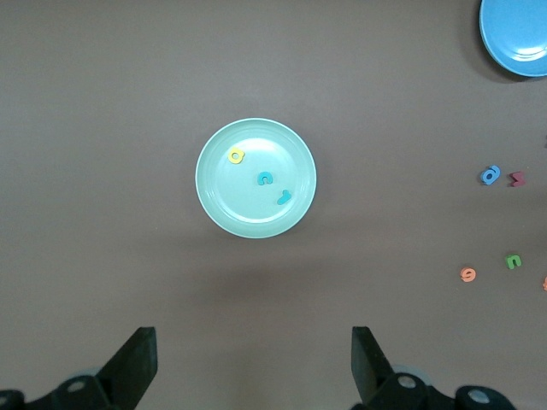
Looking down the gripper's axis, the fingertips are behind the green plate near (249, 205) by 40 centimetres.
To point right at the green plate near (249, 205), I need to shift 3 centimetres left and 3 centimetres up.
